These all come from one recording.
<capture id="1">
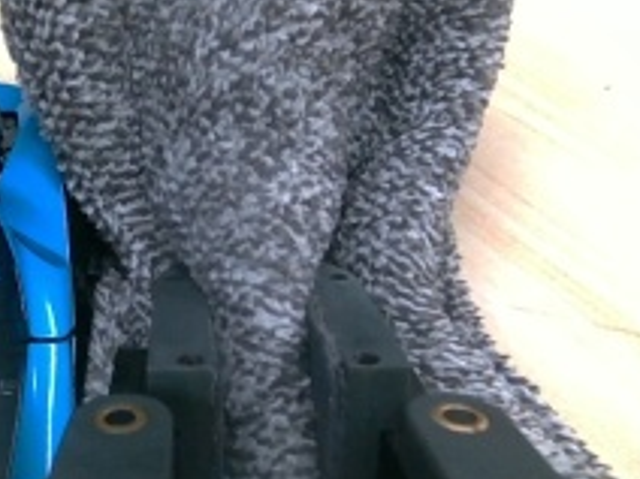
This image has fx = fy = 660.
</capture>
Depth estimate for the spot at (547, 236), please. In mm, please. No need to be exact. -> 135 millimeters
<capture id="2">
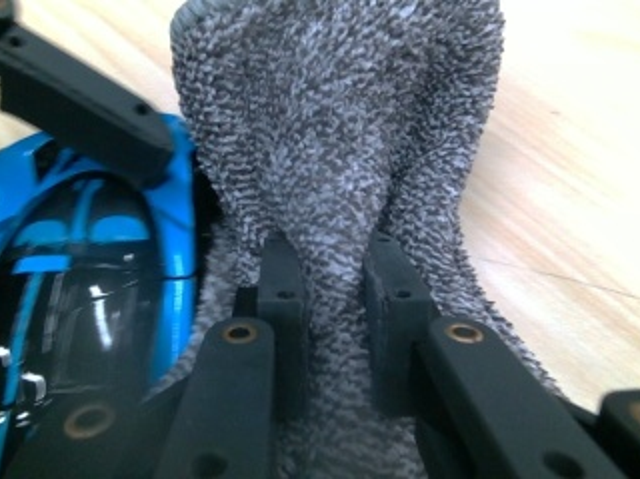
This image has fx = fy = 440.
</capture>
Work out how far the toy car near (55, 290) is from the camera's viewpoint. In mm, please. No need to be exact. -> 86 millimeters
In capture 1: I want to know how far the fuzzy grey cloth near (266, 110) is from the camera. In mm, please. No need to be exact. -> 81 millimeters
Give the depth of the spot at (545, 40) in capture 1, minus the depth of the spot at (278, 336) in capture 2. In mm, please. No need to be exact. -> 98 millimeters
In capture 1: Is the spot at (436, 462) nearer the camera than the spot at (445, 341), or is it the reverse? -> The spot at (436, 462)
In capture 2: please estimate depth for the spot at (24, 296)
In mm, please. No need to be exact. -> 85 millimeters
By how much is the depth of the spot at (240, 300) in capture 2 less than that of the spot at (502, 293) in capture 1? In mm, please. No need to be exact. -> 49 millimeters
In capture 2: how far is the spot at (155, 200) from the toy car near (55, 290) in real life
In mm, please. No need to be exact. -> 33 millimeters
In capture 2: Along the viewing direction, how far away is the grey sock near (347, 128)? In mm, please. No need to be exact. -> 83 millimeters
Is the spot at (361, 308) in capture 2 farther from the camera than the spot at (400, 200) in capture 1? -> No
